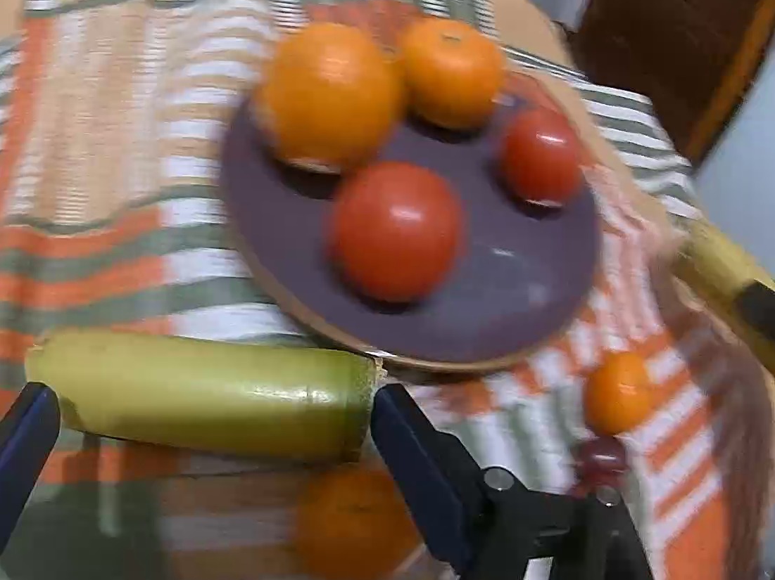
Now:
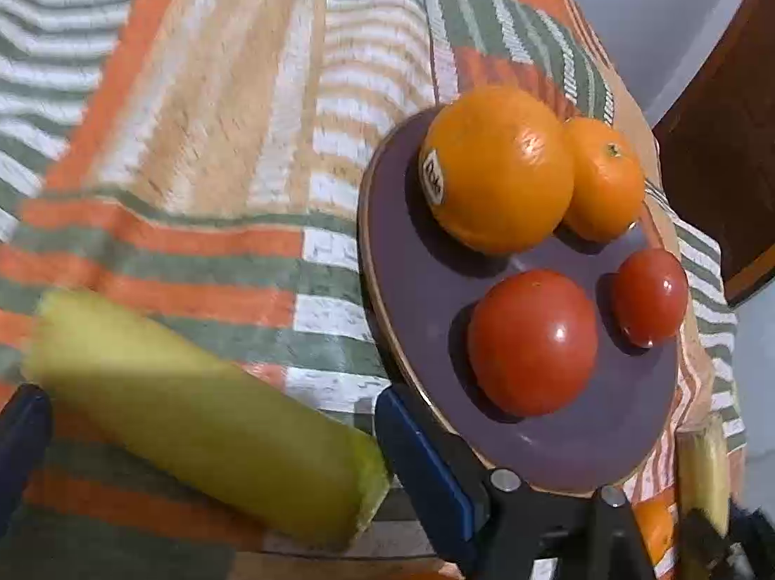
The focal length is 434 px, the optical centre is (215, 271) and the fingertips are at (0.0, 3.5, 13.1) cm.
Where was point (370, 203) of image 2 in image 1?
[221, 166]
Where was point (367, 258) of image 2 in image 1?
[226, 210]
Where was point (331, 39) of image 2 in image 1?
[180, 43]
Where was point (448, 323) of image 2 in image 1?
[314, 241]
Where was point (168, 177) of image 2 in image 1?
[59, 198]
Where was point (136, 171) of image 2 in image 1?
[32, 199]
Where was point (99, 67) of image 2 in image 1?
out of view
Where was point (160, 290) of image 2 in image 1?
[67, 284]
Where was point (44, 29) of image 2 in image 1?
out of view
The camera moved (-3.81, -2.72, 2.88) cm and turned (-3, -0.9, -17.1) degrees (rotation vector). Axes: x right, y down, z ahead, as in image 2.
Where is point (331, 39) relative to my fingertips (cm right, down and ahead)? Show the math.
Same point in image 1: (180, 43)
Lens distortion: too large to triangulate
Depth by eye ≈ 21.5 cm
Right of the camera ≈ 6.6 cm
Down from the camera ≈ -13.2 cm
From the fingertips = (right, down, depth) - fingertips = (6.6, -13.2, 21.5) - (0.0, 3.5, 13.1) = (6.6, -16.7, 8.4) cm
Is that point where the fingertips would close? no
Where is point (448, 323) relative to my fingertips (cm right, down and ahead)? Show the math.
Same point in image 1: (314, 241)
Lens distortion: too large to triangulate
Depth by eye ≈ 14.0 cm
Right of the camera ≈ 8.5 cm
Down from the camera ≈ 1.9 cm
From the fingertips = (right, down, depth) - fingertips = (8.5, 1.9, 14.0) - (0.0, 3.5, 13.1) = (8.5, -1.6, 0.9) cm
Is that point where the fingertips would close? no
